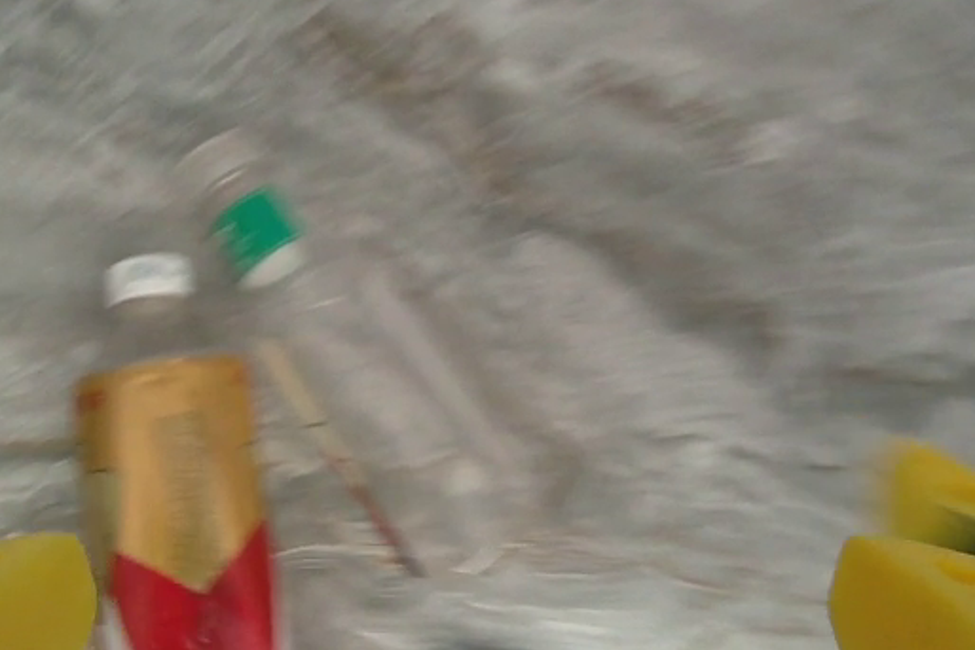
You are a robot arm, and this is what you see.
After a 0.04 m push forward along its pointing axis, is the end effector still shy of the bottle near (188,643)? (Y/N)
Y
Horizontal and vertical move so the jaws point at the bottle near (188,643)?
left: 0.088 m; down: 0.135 m
